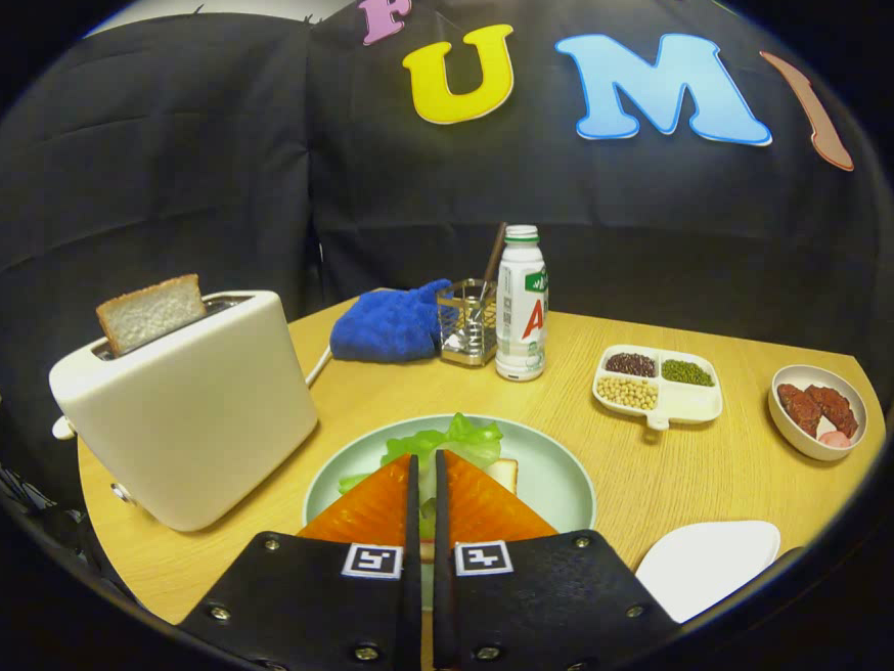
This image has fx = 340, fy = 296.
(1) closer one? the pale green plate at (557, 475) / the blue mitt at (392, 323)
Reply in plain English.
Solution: In this photo, of the pale green plate at (557, 475) and the blue mitt at (392, 323), the one closer to the camera is the pale green plate.
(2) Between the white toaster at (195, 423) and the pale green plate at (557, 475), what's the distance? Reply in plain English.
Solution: The white toaster at (195, 423) and the pale green plate at (557, 475) are 267 millimetres apart.
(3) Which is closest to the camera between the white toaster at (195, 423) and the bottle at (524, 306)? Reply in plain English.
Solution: In the depth comparison of the white toaster at (195, 423) and the bottle at (524, 306), the closer one is the white toaster.
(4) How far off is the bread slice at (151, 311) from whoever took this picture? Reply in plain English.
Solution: The bread slice at (151, 311) lies at roughly 196 millimetres from the camera.
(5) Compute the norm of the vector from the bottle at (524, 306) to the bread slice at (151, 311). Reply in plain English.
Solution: The vector from the bottle at (524, 306) to the bread slice at (151, 311) has a length of 365 millimetres.
